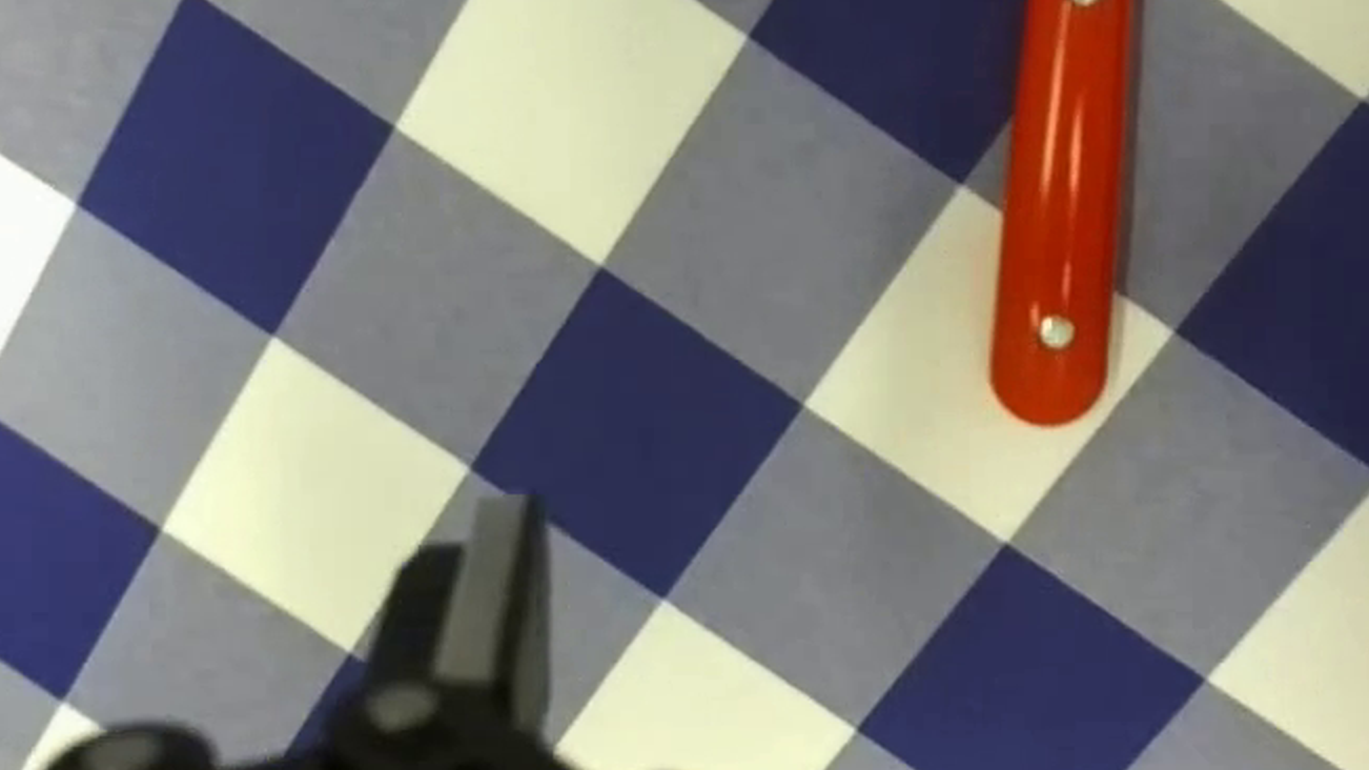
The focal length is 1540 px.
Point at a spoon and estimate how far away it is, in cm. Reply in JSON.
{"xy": [1090, 19], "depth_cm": 22.3}
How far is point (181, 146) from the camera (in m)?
0.27
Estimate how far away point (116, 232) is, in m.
0.27
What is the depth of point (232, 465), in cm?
28.0
